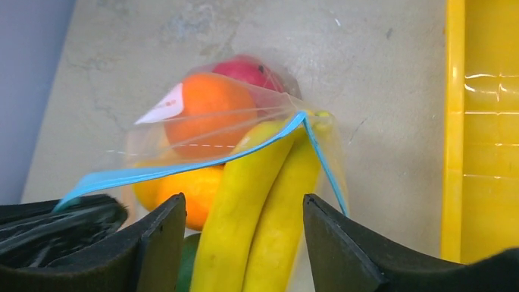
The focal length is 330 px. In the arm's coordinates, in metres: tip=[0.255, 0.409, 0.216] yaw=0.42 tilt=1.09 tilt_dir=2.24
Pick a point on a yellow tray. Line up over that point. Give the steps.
Yellow tray: pixel (504, 27)
Going straight down, the gripper lands at: (297, 212)
Gap right in the picture ≈ 0.158 m
Gap up in the picture ≈ 0.155 m
Picture right, in the arm's axes = (cos(yaw), sin(yaw)) = (cos(0.42), sin(0.42)) = (0.913, 0.408)
Picture up, in the arm's axes = (-sin(yaw), cos(yaw)) = (-0.408, 0.913)
Move = gap right × picture right + gap up × picture up = 0.158 × (0.913, 0.408) + 0.155 × (-0.408, 0.913) = (0.081, 0.206) m
New position = tip + move = (0.255, 0.409) + (0.081, 0.206) = (0.336, 0.615) m
Distance to move = √(0.081² + 0.206²) = 0.221 m
Lined up to begin with (within 0.02 m)? 0.221 ≥ 0.02, so no
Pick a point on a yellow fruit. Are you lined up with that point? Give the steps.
Yellow fruit: pixel (196, 183)
Going straight down, the gripper lands at: (297, 212)
Gap right in the picture ≈ -0.076 m
Gap up in the picture ≈ 0.023 m
Picture right, in the arm's axes = (cos(yaw), sin(yaw)) = (cos(0.42), sin(0.42)) = (0.913, 0.408)
Picture up, in the arm's axes = (-sin(yaw), cos(yaw)) = (-0.408, 0.913)
Move = gap right × picture right + gap up × picture up = -0.076 × (0.913, 0.408) + 0.023 × (-0.408, 0.913) = (-0.079, -0.010) m
New position = tip + move = (0.255, 0.409) + (-0.079, -0.010) = (0.176, 0.399) m
Distance to move = √((-0.079)² + (-0.010)²) = 0.080 m
Lined up (within 0.02 m)? 0.080 ≥ 0.02, so no
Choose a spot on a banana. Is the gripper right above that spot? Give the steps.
Banana: pixel (252, 171)
Going straight down, the gripper lands at: (297, 212)
Gap right in the picture ≈ -0.022 m
Gap up in the picture ≈ 0.026 m
Picture right, in the arm's axes = (cos(yaw), sin(yaw)) = (cos(0.42), sin(0.42)) = (0.913, 0.408)
Picture up, in the arm's axes = (-sin(yaw), cos(yaw)) = (-0.408, 0.913)
Move = gap right × picture right + gap up × picture up = -0.022 × (0.913, 0.408) + 0.026 × (-0.408, 0.913) = (-0.031, 0.015) m
New position = tip + move = (0.255, 0.409) + (-0.031, 0.015) = (0.224, 0.424) m
Distance to move = √((-0.031)² + 0.015²) = 0.034 m
Lined up (within 0.02 m)? 0.034 ≥ 0.02, so no
